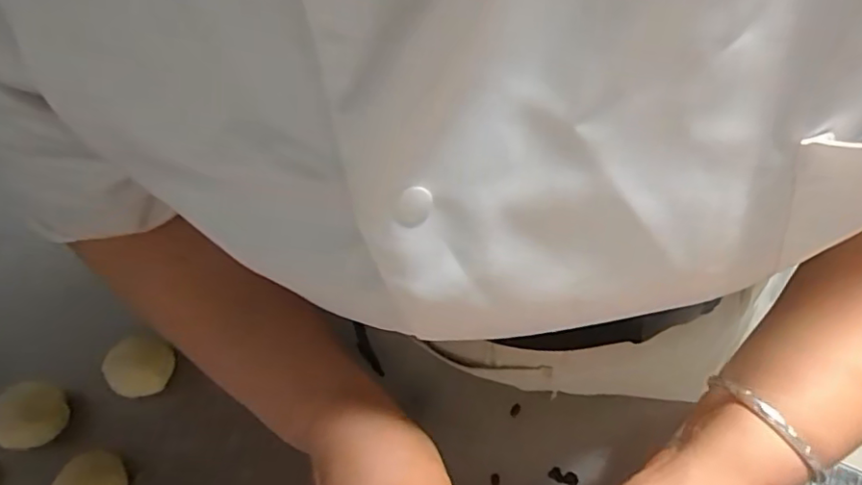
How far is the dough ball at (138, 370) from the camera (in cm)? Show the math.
Endpoints: (101, 366), (175, 366)
Physical span ≈ 6.5 cm
Apparent span = 175 − 101 = 74 px
Focal length ≈ 580 px
Depth = focal length × physical span ÷ apparent span = 580 × 6.5 ÷ 74 = 50.9 cm
